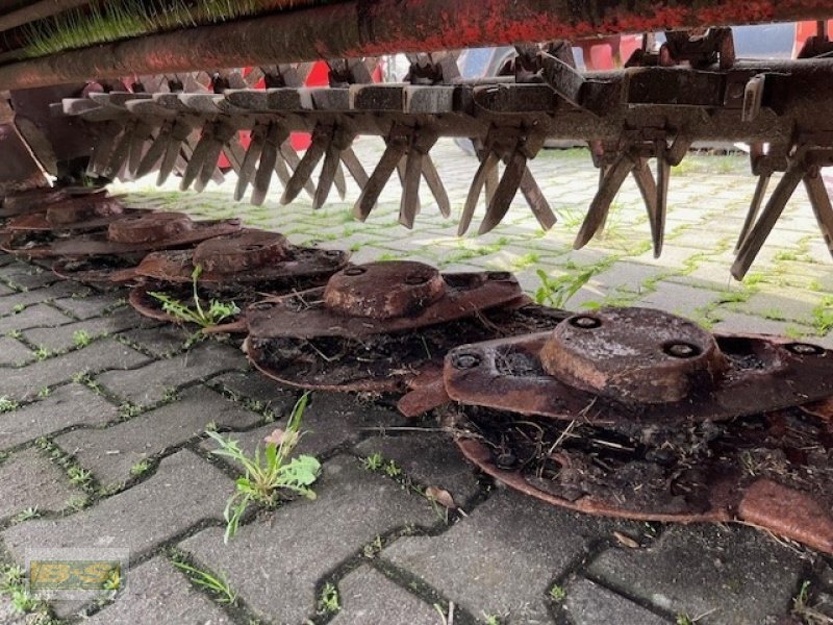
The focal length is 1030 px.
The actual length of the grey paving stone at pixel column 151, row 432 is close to 8 inches.
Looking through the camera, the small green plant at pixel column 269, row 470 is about 39 inches away.
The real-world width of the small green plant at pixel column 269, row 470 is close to 5 inches.
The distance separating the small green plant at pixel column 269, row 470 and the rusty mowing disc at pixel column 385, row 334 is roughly 10 inches.
